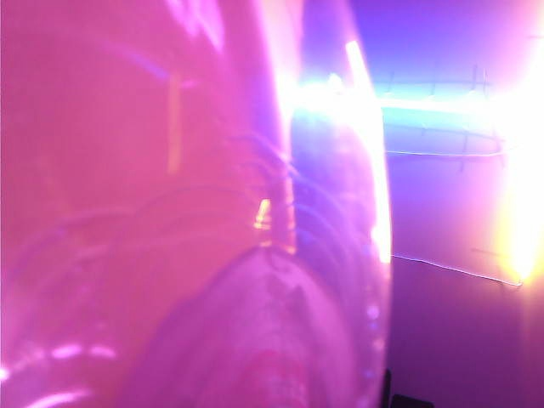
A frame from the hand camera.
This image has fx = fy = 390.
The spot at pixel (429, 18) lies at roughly 1.5 m from the camera.
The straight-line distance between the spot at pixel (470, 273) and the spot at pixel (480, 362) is 0.4 m.
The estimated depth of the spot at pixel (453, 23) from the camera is 1.4 m.
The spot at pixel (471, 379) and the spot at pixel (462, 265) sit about 0.4 m from each other.
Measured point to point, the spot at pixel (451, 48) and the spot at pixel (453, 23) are 0.1 m apart.
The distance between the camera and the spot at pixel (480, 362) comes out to 1.5 m.
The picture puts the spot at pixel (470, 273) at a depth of 1.5 m.
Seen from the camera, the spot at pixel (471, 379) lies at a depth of 1.5 m.
